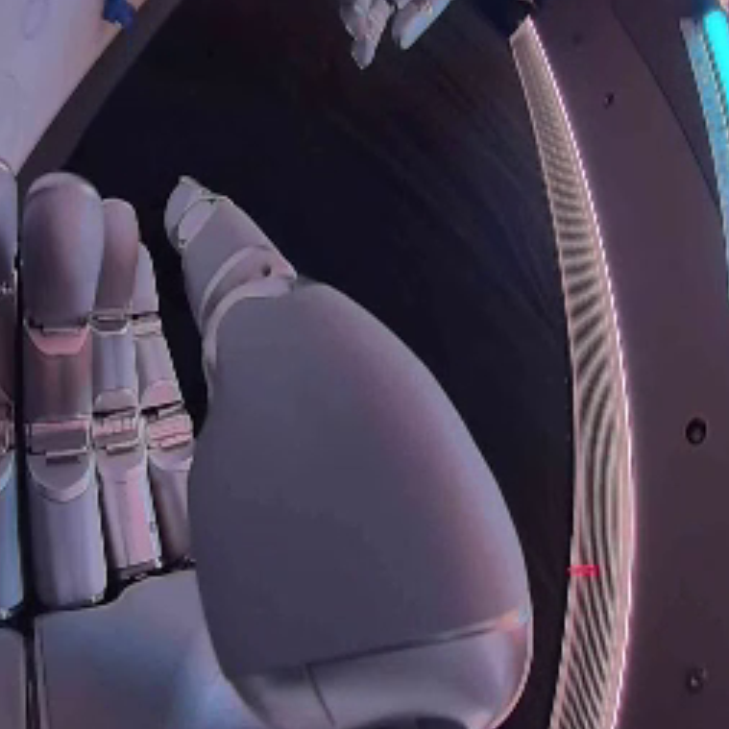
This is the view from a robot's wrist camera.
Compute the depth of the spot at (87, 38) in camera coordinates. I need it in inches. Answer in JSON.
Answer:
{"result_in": 7.6}
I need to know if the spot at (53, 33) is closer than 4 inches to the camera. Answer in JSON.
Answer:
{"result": false}
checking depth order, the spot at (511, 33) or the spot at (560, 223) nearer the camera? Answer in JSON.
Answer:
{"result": "spot at (560, 223)"}
